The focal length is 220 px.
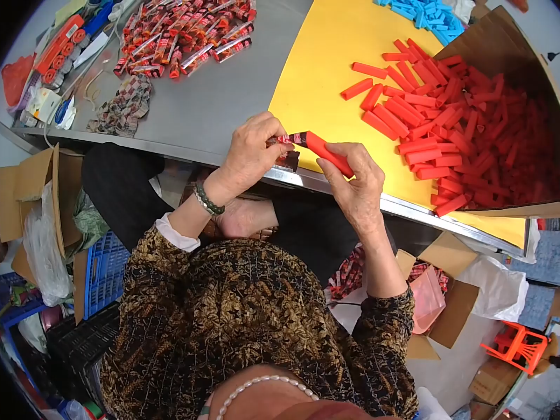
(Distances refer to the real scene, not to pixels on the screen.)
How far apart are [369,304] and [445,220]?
0.891 feet

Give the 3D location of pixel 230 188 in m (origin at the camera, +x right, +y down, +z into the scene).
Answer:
(-0.063, -0.028, 0.271)

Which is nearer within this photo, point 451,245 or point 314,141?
point 314,141

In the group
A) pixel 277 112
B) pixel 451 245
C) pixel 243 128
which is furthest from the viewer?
pixel 451 245

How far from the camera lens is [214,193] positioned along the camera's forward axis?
0.276m

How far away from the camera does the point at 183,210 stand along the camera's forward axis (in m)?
0.277

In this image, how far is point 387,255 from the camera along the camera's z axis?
0.289 metres

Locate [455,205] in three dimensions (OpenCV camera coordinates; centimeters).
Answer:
(39.7, -1.2, 37.3)

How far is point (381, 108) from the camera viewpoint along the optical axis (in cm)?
35.7

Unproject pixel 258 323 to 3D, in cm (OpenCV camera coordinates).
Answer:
(-3.0, 14.5, 24.9)

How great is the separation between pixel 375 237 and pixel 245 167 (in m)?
0.195

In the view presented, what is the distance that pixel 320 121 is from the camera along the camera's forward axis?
379mm

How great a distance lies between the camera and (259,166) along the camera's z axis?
0.271m

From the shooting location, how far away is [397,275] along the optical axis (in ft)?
0.964

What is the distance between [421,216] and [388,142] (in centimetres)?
16.8

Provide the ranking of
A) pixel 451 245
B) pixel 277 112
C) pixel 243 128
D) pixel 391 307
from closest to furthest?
pixel 243 128 < pixel 391 307 < pixel 277 112 < pixel 451 245

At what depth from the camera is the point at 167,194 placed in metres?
0.914

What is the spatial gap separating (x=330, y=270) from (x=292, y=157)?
0.268 meters

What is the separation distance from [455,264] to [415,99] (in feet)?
2.355

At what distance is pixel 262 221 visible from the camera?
489mm

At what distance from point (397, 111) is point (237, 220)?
1.380 feet

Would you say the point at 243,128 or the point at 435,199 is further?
the point at 435,199
